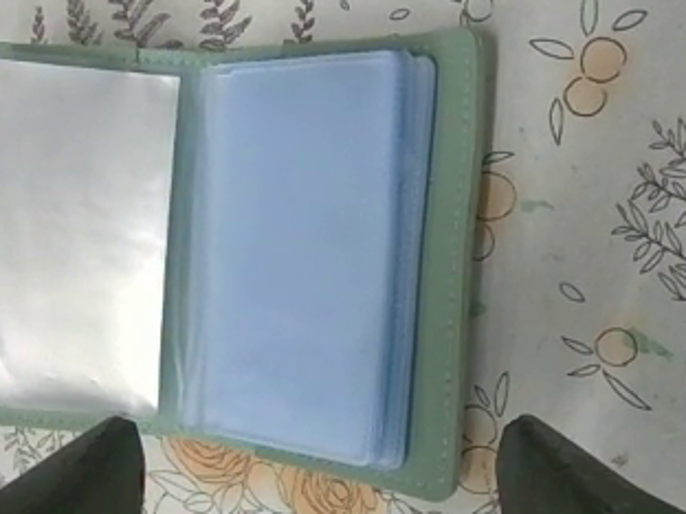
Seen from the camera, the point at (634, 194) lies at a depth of 19.3 cm.
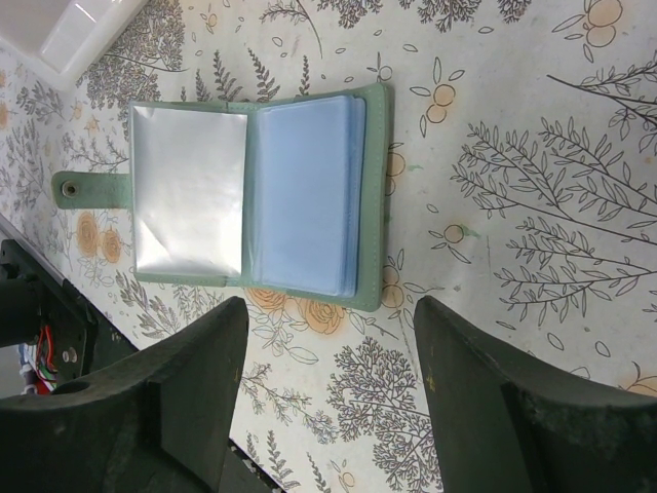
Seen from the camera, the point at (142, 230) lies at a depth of 24.5 cm.
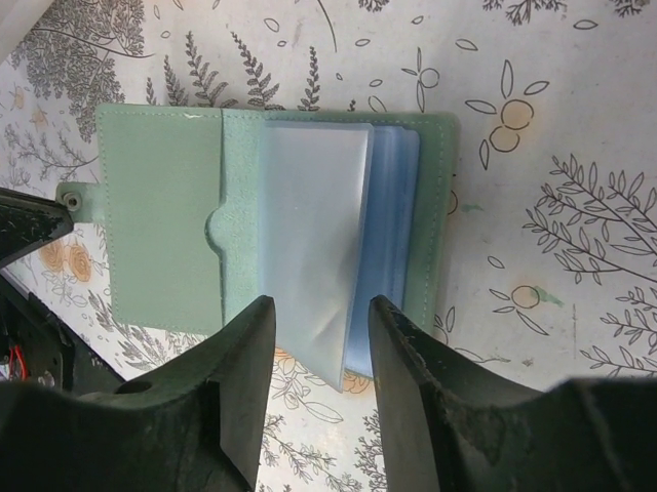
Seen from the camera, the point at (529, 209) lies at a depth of 14.1 cm.
